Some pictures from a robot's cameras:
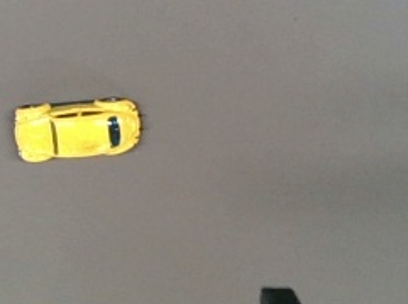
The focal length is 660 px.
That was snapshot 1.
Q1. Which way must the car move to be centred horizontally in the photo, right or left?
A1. right

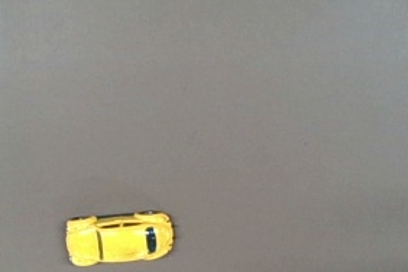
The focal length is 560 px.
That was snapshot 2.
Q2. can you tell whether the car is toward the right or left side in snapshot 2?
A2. left

